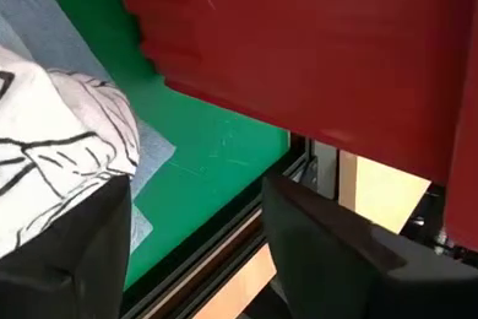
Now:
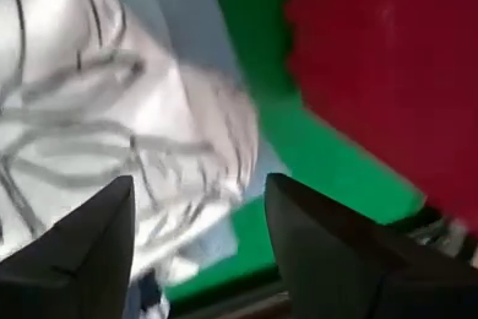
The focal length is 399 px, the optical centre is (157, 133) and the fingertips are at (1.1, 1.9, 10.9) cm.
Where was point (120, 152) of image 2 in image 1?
[14, 162]
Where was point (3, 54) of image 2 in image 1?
out of view
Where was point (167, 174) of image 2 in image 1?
[64, 170]
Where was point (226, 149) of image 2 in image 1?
[109, 134]
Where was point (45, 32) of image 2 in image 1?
out of view
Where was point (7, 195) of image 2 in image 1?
out of view
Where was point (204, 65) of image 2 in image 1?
[65, 72]
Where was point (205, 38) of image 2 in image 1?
[62, 46]
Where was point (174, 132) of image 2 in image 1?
[58, 130]
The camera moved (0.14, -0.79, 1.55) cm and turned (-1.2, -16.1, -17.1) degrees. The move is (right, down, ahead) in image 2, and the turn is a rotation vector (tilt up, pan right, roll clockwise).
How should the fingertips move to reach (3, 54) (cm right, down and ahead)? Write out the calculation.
Match in image 1: out of view, so can't triangulate
Depth by eye: about 9.0 cm
Right of the camera = (x - centre x) * depth / focal length = (3 - 157) * 9.0 / 399 = -3.5 cm
Down from the camera = (y - centre y) * depth / focal length = (54 - 133) * 9.0 / 399 = -1.8 cm
Offset = (right, down, depth) - fingertips = (-3.5, -1.8, 9.0) - (1.1, 1.9, 10.9) = (-4.6, -3.7, -1.9) cm
Between the fingers? no
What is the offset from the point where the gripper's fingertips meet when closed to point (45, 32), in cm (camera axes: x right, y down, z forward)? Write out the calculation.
Match in image 1: out of view, so can't triangulate
Depth by eye: about 9.2 cm
Right of the camera = (x - centre x) * depth / focal length = (45 - 157) * 9.2 / 399 = -2.6 cm
Down from the camera = (y - centre y) * depth / focal length = (32 - 133) * 9.2 / 399 = -2.3 cm
Offset = (right, down, depth) - fingertips = (-2.6, -2.3, 9.2) - (1.1, 1.9, 10.9) = (-3.7, -4.2, -1.7) cm
Between the fingers? no
